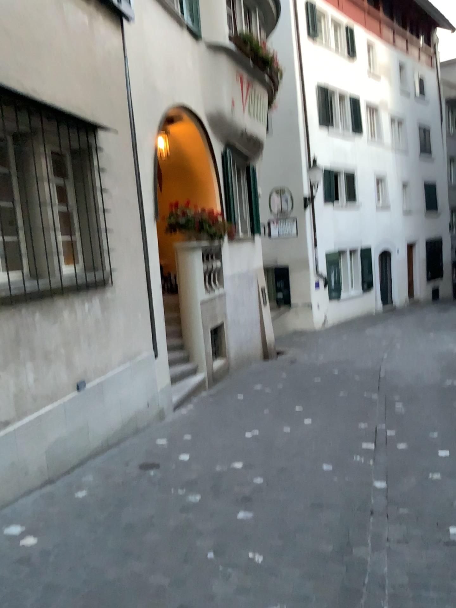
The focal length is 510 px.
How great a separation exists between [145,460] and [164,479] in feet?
1.64

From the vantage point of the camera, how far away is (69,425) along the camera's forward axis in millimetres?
4160

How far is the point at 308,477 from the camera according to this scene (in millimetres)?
3988

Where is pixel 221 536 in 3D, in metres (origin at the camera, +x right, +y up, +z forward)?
(-0.04, -1.42, 3.00)

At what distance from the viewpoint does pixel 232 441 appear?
490 centimetres

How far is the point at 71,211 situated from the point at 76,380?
4.79ft

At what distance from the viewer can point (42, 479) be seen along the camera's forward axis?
3.81 metres

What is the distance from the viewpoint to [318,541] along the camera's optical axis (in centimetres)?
293

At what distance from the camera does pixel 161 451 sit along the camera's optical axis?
15.3 feet

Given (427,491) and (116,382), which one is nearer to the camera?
(427,491)

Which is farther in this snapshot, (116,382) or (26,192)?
(116,382)

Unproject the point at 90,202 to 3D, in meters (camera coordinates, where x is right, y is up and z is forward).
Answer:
(-1.28, 0.90, 4.75)

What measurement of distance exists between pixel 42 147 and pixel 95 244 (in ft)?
3.54

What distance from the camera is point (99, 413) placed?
15.3 ft

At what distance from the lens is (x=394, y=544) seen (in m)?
2.87

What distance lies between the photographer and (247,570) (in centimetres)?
262

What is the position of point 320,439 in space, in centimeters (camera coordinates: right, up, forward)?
(90, -137, 488)

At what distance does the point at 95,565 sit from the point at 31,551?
429 millimetres

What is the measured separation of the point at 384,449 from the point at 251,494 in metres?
1.51

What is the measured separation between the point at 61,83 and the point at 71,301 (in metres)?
1.88
